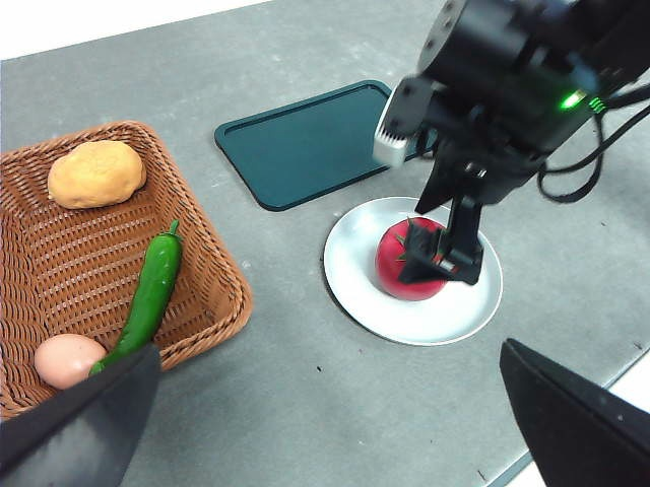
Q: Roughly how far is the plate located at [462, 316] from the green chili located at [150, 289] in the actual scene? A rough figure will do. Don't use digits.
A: thirty centimetres
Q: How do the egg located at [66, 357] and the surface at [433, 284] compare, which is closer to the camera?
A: the egg located at [66, 357]
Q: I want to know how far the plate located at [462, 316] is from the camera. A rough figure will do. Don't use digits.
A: forty-six centimetres
